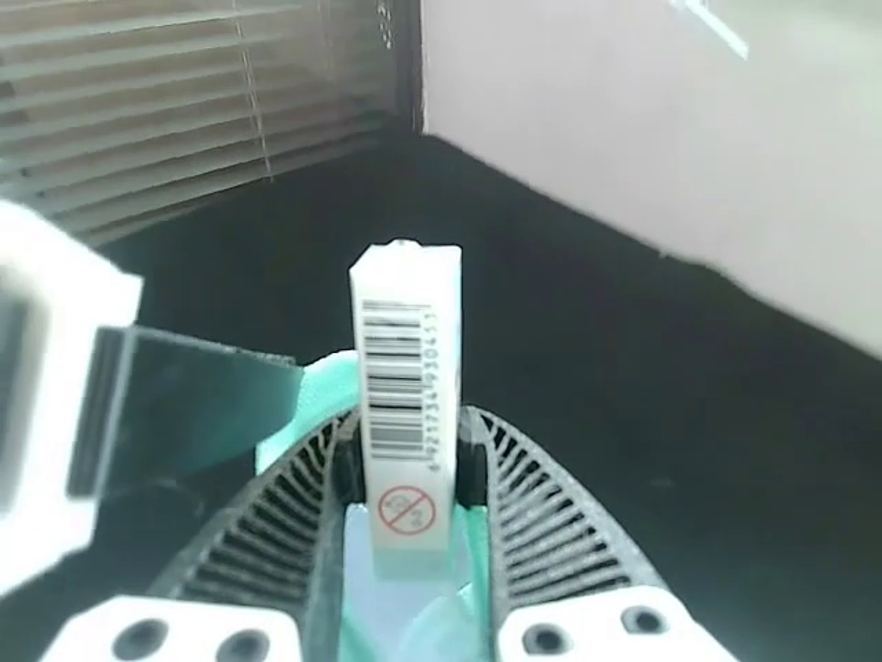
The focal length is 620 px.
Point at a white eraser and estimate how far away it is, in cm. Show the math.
Location: (405, 282)
Edges: (361, 409), (458, 409)
Size in the image = 458 − 361 = 97 px
Physical size ≈ 1.7 cm
Distance from the camera = focal length × physical size ÷ size in the image = 620 × 1.7 ÷ 97 = 10.9 cm
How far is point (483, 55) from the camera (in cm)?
73.0
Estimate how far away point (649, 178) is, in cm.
62.5
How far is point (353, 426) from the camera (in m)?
0.12
